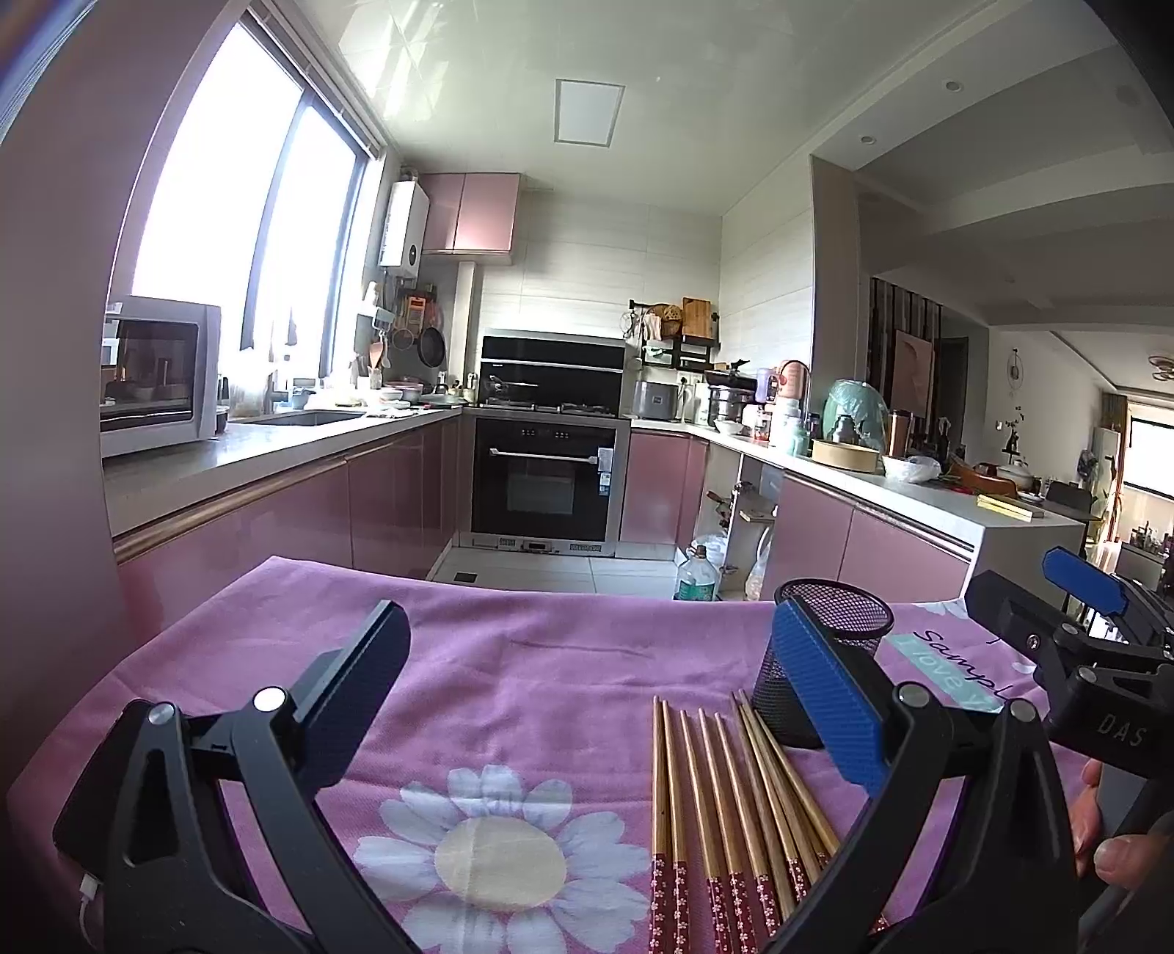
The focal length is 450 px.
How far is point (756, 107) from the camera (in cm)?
135.9
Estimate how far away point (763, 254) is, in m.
2.108
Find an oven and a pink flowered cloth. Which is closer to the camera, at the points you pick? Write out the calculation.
Oven: pixel (548, 475), depth ≈ 237.3 cm
Pink flowered cloth: pixel (491, 806), depth ≈ 18.1 cm
Compare the depths: 18.1 < 237.3
Closer: pink flowered cloth
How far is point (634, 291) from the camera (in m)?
2.747
